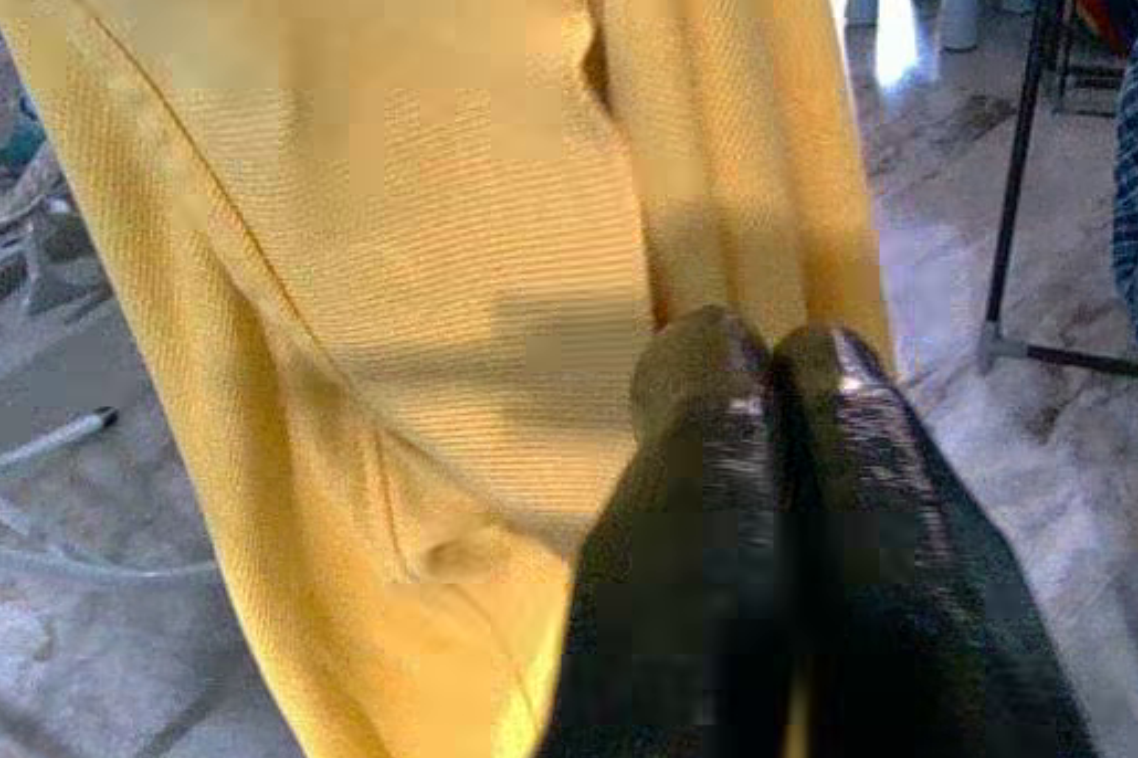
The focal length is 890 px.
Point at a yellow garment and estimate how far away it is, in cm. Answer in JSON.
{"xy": [425, 102], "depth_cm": 10.2}
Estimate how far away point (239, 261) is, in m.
0.115
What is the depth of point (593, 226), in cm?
10.3
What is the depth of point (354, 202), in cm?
10.7
